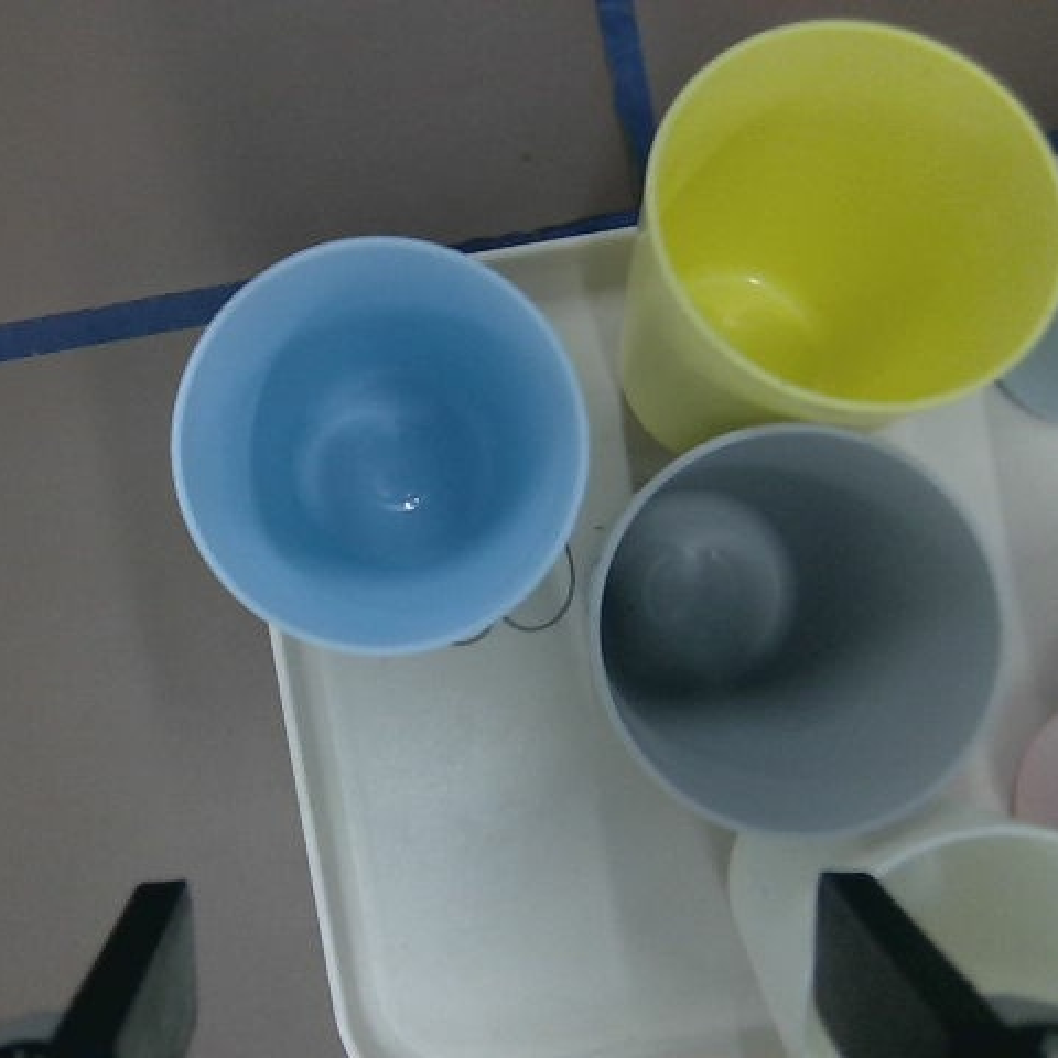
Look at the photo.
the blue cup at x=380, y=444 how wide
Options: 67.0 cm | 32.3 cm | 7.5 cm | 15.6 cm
7.5 cm
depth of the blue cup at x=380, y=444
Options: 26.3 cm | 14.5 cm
26.3 cm
